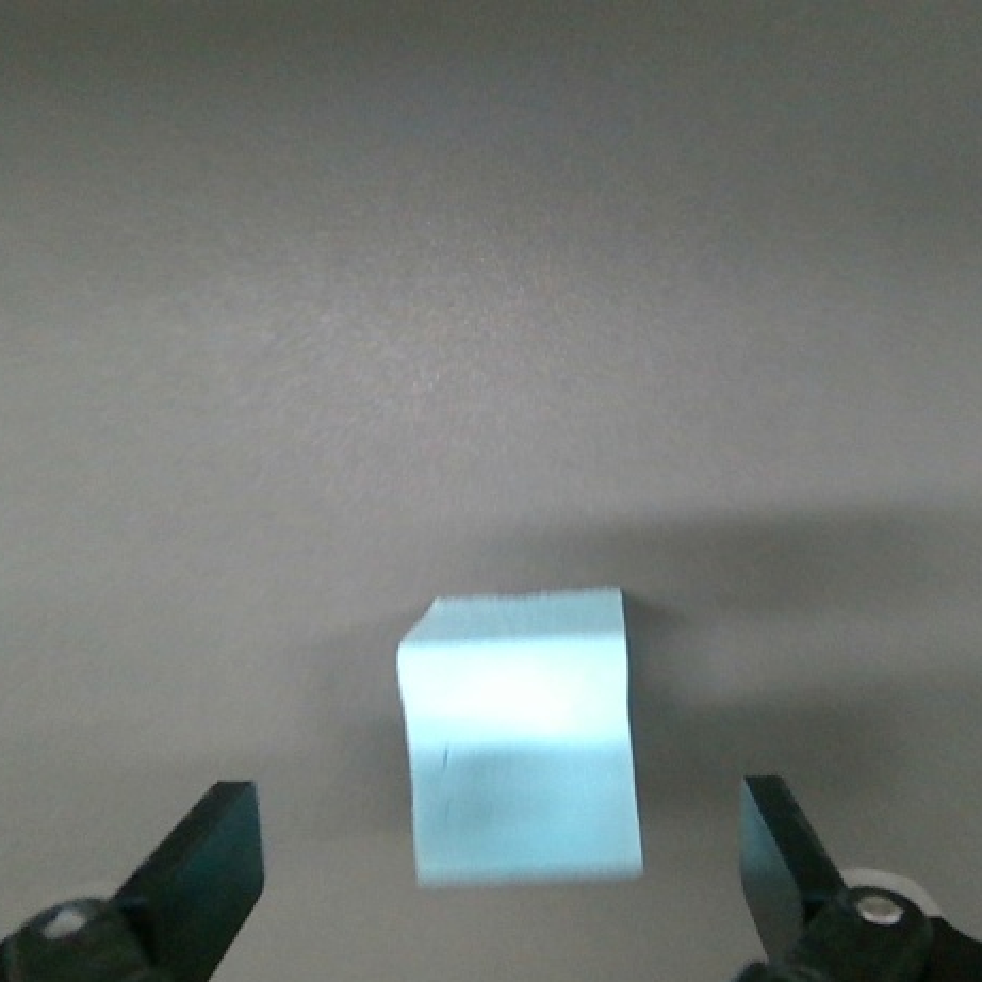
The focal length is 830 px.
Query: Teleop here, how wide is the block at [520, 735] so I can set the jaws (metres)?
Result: 0.056 metres
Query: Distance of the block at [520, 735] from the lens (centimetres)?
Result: 20.3 centimetres
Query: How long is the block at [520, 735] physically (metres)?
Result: 0.078 metres
